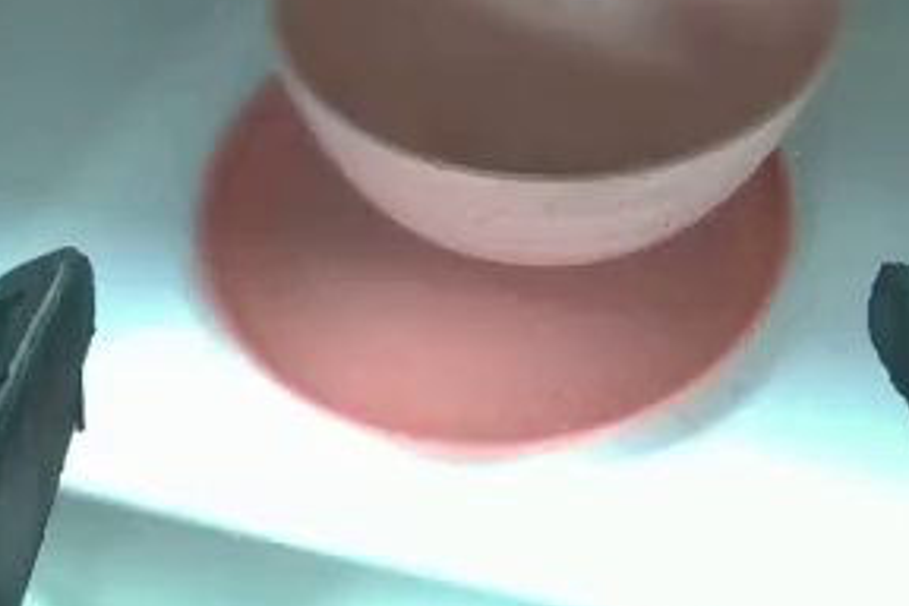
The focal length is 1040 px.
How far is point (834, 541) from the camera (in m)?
0.289
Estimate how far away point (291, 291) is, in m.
0.329
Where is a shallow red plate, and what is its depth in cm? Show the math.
Pixel: (475, 358)
Endpoints: (199, 244), (759, 325)
Apparent size = sqrt((759 - 199)^2 + (325 - 244)^2) = 566 px
True size ≈ 17.6 cm
Depth = focal length * true size / apparent size = 1040 * 17.6 / 566 = 32.3 cm
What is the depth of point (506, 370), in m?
0.308
